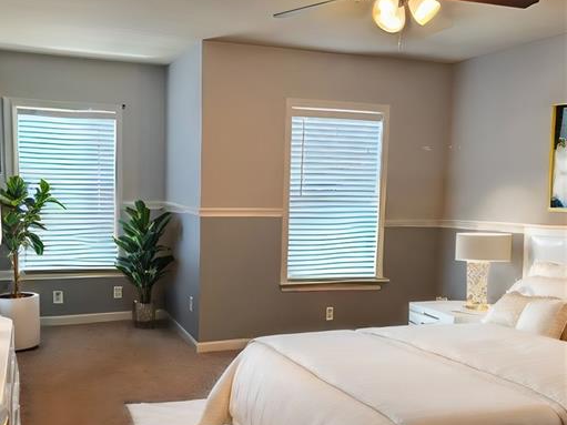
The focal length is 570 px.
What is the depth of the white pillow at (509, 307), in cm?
368.8
